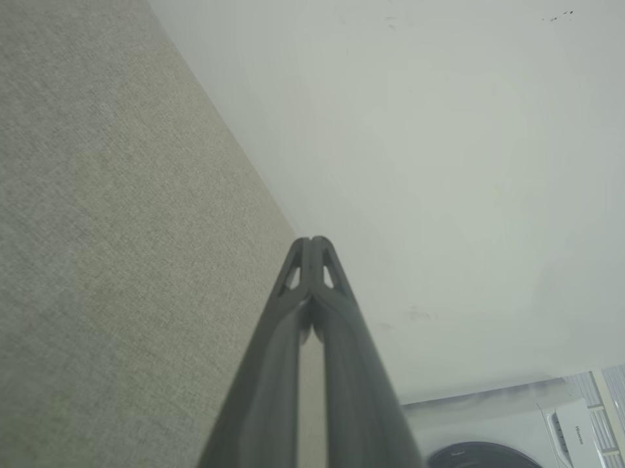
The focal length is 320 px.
Input: Would you say the pale wall located at <493, 162> lies more than 40 cm from where the camera is?
Output: yes
Input: Would you say point <138, 387> lies more than 37 cm from where the camera is?
Output: no
Input: Would you say point <180, 409> lies more than 40 cm from where the camera is?
Output: no
Input: Would you say point <446, 142> lies more than 100 cm from where the camera is?
Output: no
Input: Would you say point <297, 177> lies more than 82 cm from where the camera is?
Output: no
Input: Would you say point <138, 207> lies more than 40 cm from where the camera is?
Output: no
